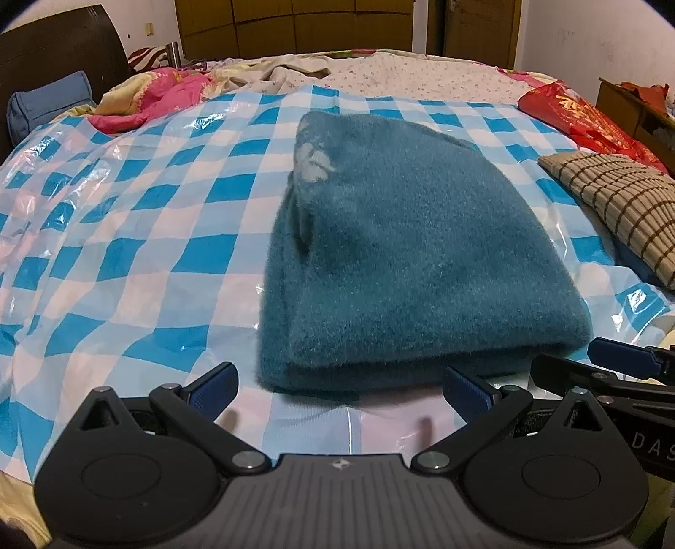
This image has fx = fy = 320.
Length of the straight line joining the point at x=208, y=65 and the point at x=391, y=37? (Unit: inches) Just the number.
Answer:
57.6
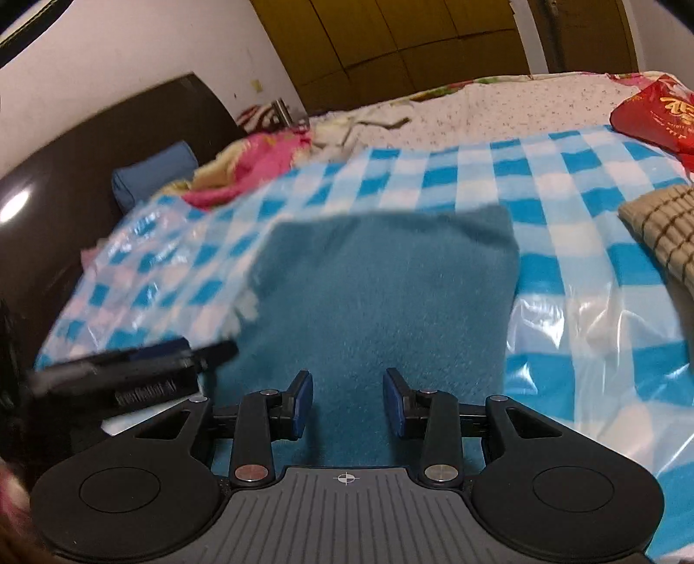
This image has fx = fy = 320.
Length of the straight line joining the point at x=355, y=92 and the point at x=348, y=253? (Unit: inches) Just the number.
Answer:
90.0
